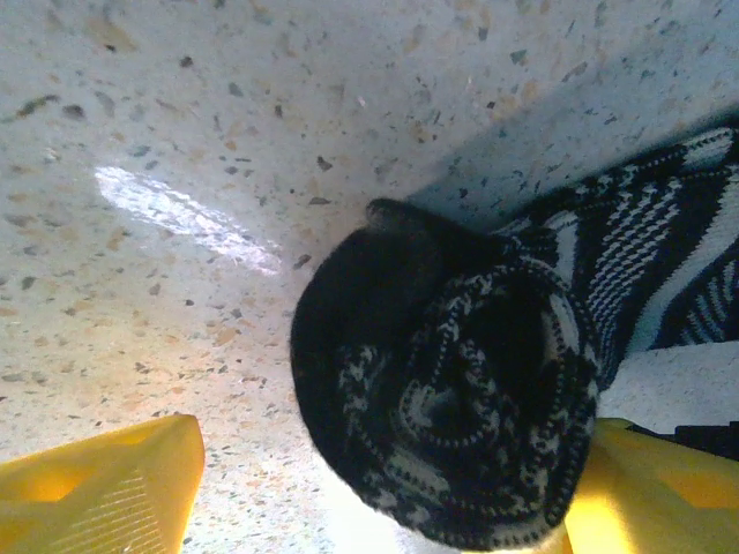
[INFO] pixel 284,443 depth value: 0.14 m
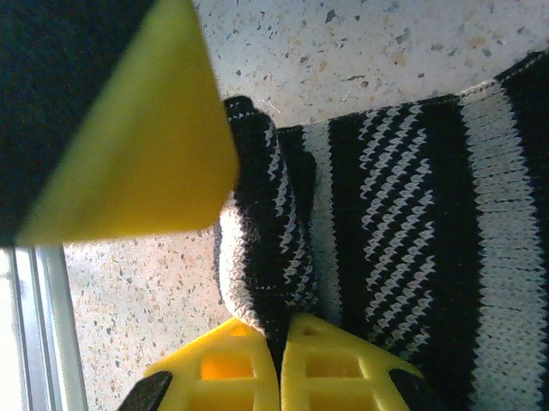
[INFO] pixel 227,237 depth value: 0.08 m
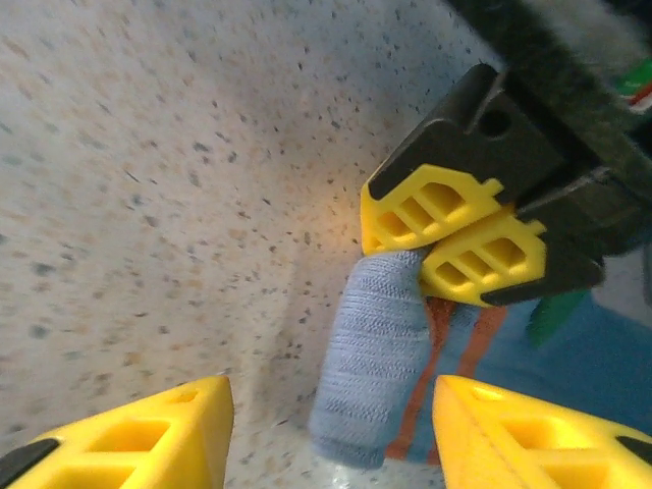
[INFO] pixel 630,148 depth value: 0.07 m
